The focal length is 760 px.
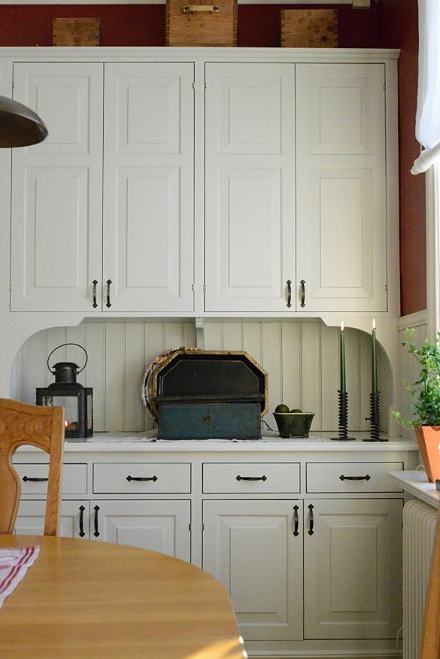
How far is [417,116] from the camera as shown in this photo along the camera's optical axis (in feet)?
8.92

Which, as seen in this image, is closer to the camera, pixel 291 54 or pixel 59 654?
pixel 59 654

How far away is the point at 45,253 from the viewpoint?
332 centimetres

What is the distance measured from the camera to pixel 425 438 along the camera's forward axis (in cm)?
248

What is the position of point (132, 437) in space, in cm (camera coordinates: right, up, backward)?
(-38, -47, -334)

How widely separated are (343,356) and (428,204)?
723 mm

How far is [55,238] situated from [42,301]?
0.92 feet

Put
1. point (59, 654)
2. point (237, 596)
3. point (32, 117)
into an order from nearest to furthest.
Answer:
point (59, 654)
point (32, 117)
point (237, 596)

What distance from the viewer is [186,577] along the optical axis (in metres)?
1.50

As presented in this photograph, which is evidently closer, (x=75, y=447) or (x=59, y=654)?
(x=59, y=654)

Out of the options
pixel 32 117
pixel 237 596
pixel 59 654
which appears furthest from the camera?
pixel 237 596

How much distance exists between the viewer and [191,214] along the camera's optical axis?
332 cm

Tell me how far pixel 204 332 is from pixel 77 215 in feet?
2.62

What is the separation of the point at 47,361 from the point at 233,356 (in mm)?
898

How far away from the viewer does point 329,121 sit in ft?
11.0

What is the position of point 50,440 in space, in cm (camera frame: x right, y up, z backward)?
(-47, -31, -211)

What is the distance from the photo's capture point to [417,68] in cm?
308

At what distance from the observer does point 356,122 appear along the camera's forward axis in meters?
3.36

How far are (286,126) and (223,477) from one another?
1541 mm

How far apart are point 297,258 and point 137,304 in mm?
726

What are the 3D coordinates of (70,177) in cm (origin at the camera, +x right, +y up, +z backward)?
(-65, 66, -334)

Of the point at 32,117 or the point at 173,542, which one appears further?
the point at 173,542

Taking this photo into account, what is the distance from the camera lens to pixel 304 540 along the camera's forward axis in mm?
3046
